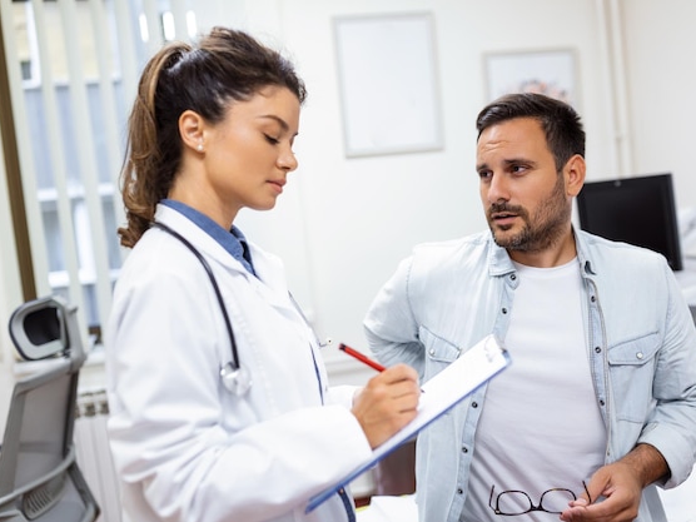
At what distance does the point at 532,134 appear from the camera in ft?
4.46

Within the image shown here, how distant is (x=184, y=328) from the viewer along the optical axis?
800mm

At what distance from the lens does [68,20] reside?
2.76m

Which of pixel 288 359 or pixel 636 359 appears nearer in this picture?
pixel 288 359

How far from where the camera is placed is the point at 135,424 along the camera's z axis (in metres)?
0.77

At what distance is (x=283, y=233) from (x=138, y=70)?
83cm

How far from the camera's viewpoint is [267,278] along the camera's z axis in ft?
3.34

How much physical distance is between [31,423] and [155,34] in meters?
1.54

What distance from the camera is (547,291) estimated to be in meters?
1.34

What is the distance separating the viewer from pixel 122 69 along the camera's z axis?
9.31 feet

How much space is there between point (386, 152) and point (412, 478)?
4.31 feet

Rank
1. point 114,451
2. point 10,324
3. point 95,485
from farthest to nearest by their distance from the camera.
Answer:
point 95,485 → point 10,324 → point 114,451

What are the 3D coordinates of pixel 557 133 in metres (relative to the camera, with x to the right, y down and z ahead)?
(0.39, -0.24, 1.38)

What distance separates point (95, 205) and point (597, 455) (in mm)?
2178

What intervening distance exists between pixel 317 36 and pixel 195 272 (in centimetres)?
235

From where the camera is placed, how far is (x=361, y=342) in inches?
123

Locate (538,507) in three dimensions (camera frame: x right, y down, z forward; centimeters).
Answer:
(32, 42, 126)

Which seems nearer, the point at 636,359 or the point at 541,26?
the point at 636,359

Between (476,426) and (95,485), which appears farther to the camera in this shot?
(95,485)

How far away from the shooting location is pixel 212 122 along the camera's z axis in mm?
897

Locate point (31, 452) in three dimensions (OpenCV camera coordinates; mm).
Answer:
(-877, 531, 2079)

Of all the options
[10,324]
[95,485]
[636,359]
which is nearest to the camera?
[636,359]

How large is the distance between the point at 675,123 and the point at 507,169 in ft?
6.42
